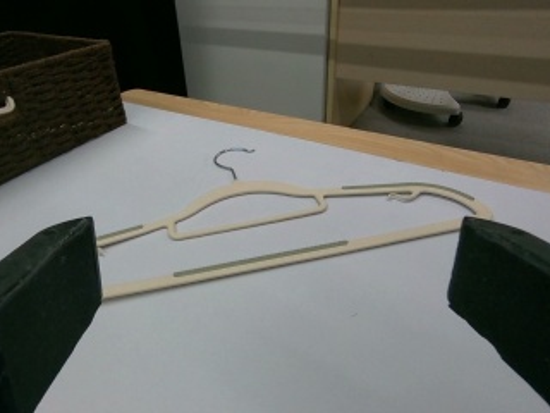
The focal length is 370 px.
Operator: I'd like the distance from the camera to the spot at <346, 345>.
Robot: 25.1 centimetres
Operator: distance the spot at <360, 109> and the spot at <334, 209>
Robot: 168.2 centimetres
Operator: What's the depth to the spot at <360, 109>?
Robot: 193.2 centimetres
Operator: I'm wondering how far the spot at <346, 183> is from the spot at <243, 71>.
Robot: 141.9 centimetres
